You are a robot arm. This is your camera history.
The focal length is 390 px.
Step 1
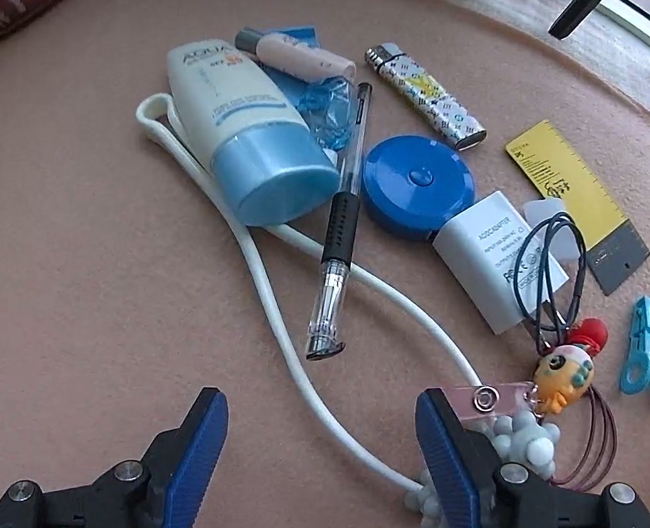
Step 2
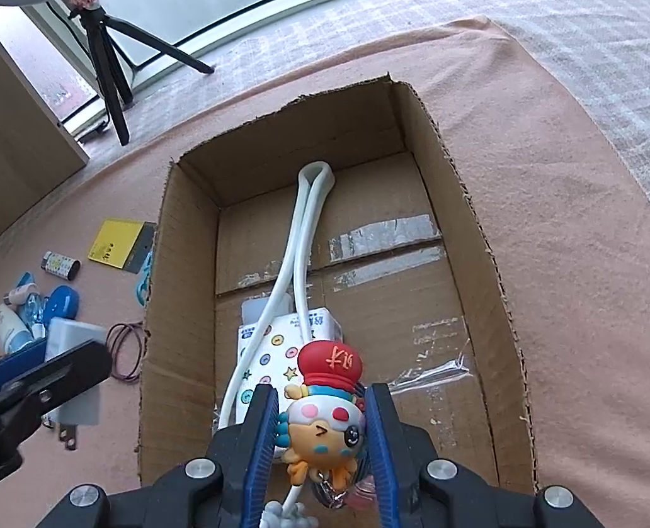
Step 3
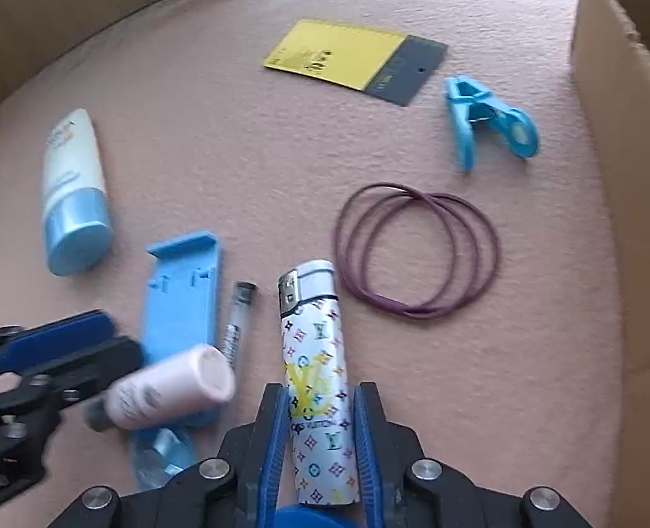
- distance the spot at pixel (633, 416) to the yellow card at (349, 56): 198 millimetres.
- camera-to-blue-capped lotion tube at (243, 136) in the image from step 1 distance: 142 millimetres.
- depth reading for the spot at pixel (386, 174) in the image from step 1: 156 millimetres.
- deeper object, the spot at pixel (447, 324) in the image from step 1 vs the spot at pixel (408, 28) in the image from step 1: The spot at pixel (408, 28) in the image from step 1.
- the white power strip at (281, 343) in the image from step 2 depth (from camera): 192 millimetres.
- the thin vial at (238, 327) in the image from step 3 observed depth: 142 millimetres.
